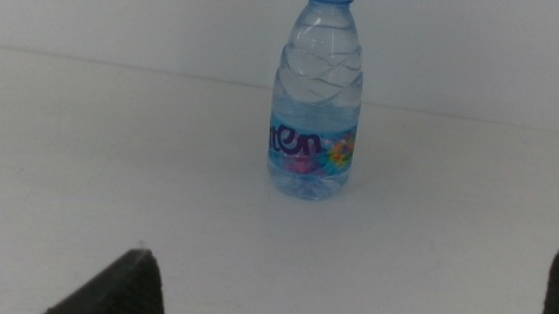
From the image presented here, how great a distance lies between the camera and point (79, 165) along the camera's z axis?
1.599 ft

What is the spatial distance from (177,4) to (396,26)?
0.220 metres

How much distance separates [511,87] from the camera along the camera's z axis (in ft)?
2.021

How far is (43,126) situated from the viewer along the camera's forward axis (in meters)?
0.531

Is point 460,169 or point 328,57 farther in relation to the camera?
point 460,169

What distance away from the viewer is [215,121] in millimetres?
578

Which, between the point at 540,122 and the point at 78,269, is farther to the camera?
the point at 540,122

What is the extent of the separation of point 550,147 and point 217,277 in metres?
0.381

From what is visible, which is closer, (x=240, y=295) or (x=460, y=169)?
(x=240, y=295)

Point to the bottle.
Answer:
(318, 89)

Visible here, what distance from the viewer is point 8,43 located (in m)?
0.685

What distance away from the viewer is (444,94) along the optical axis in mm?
631

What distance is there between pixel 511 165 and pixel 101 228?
1.185 feet

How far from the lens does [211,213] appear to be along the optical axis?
17.76 inches

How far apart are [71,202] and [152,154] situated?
8.7 centimetres

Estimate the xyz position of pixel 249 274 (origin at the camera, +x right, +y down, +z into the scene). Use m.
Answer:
(-0.018, 0.074, 0.400)

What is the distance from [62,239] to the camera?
410 millimetres

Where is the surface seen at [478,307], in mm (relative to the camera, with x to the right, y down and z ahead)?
(126, 96, 396)
